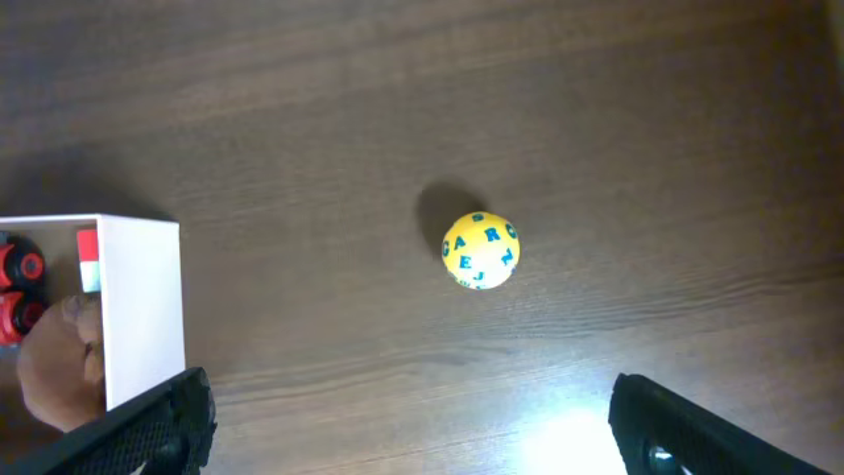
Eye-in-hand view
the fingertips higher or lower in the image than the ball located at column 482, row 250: Lower
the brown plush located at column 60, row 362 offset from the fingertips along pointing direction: 17.9 cm
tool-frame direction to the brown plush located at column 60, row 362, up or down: Down
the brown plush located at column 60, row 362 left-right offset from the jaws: 27.3 cm left
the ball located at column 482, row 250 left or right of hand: Right
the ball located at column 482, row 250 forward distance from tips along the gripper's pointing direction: 23.5 cm
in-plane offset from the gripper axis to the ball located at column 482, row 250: 4.9 cm right; 8.1 cm down
